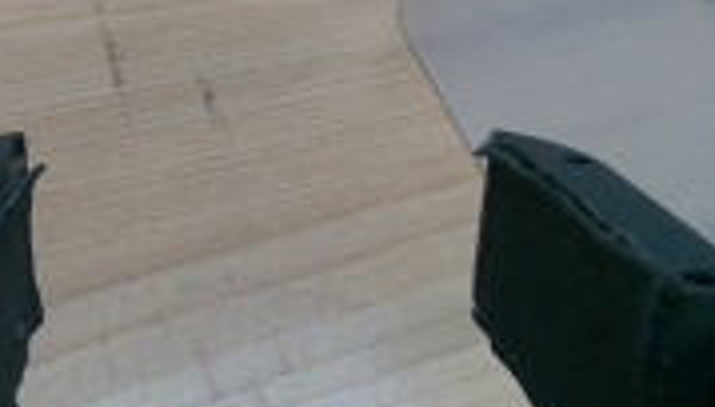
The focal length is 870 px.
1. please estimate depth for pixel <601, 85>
approximately 6.8 inches
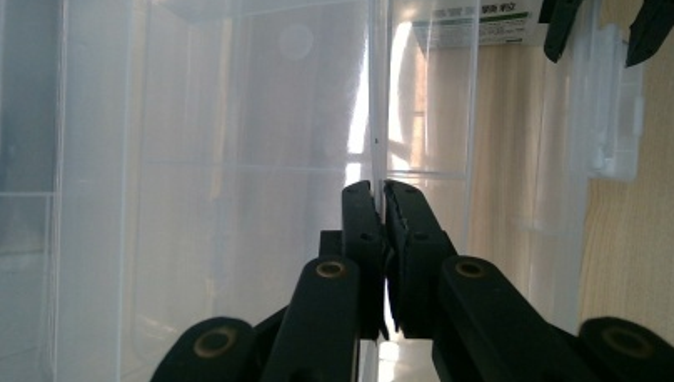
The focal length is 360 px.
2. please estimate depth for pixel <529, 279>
approximately 9.8 inches
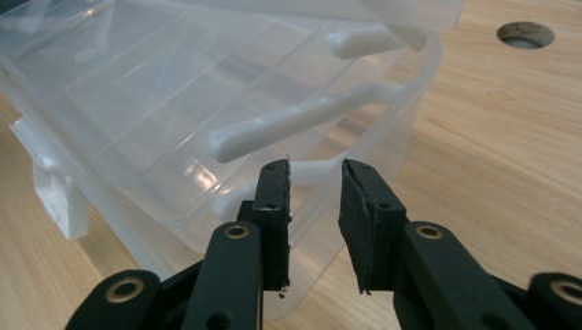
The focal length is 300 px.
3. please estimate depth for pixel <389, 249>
approximately 2.9 inches
